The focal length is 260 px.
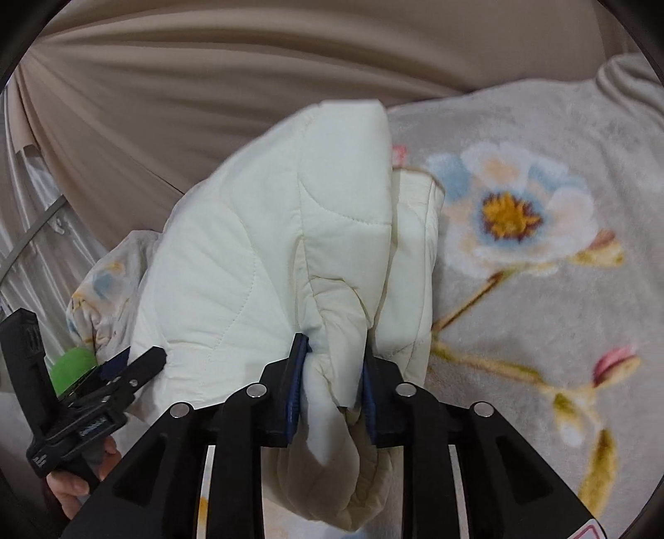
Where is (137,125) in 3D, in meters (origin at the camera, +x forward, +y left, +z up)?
(0.355, 0.418, 0.326)

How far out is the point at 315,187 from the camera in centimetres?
13.1

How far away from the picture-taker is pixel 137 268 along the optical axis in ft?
1.813

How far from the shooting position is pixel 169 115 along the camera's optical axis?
1.137ft

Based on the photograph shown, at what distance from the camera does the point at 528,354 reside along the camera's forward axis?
0.377 feet

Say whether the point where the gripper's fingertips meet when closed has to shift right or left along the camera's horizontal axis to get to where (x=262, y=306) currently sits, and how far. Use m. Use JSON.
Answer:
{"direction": "left", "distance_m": 0.040}

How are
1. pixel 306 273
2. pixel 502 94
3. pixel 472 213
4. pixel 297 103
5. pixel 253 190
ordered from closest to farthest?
pixel 306 273
pixel 253 190
pixel 472 213
pixel 502 94
pixel 297 103

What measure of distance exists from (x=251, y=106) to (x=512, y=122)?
1.276 feet

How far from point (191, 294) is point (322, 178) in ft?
0.367

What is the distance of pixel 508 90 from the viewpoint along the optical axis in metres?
0.239

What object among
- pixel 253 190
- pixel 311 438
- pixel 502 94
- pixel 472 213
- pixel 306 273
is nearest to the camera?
pixel 311 438

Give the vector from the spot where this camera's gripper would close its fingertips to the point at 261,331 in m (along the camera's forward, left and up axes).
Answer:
(0.003, 0.040, 0.008)

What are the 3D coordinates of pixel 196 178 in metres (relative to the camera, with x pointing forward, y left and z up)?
(0.501, 0.313, 0.231)

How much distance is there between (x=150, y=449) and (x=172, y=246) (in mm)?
166

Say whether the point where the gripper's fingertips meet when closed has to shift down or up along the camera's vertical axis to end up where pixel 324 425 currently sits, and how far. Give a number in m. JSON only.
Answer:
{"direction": "down", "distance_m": 0.020}

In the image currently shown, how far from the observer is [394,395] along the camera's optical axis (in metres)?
0.076

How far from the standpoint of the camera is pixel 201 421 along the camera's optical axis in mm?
65

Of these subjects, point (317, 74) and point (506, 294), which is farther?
point (317, 74)

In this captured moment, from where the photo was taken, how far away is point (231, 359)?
0.437 feet

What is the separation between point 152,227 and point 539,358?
864 mm

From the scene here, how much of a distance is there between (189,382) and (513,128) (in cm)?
39.1

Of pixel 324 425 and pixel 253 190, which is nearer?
pixel 324 425

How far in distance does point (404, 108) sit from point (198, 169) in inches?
17.28

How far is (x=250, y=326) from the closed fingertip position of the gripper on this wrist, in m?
0.048

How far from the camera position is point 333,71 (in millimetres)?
289

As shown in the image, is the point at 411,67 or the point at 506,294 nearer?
the point at 506,294

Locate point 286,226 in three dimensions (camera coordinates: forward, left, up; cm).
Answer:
(13.2, 2.4, 2.7)
